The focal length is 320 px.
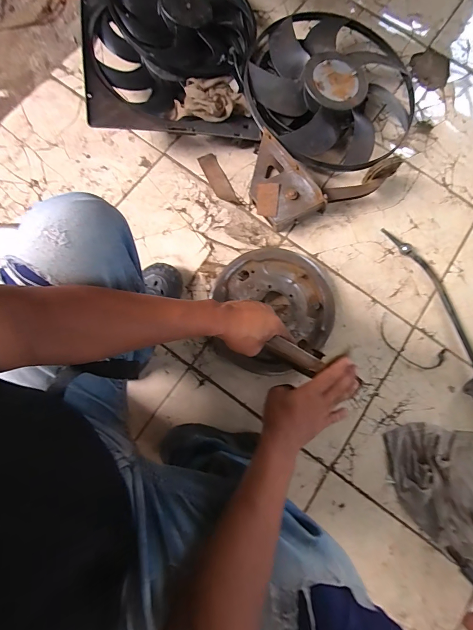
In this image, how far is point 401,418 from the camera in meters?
0.758

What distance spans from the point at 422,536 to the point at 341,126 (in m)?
1.027

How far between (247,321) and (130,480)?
0.239 m

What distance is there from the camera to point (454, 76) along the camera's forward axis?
82.7 cm

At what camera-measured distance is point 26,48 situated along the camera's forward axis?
80.0 cm

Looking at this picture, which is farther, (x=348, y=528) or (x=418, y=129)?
(x=418, y=129)

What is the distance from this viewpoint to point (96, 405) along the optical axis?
16.65 inches

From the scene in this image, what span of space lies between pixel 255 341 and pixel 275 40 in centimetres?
81.3

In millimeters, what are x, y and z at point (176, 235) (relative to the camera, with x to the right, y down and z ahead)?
(-151, -208, 800)

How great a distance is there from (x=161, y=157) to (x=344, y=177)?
0.496 m

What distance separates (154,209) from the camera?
79.7cm

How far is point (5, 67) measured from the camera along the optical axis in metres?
0.787

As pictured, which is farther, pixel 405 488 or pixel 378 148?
pixel 378 148

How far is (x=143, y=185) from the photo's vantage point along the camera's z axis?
2.635 feet

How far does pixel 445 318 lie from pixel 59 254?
0.843 meters

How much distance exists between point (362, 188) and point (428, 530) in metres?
0.796

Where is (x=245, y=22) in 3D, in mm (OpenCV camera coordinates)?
(25, -774, 767)

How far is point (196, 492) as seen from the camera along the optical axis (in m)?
0.463

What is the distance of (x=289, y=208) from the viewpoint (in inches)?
29.35

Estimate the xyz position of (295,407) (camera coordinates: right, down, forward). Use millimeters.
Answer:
(83, 124, 442)
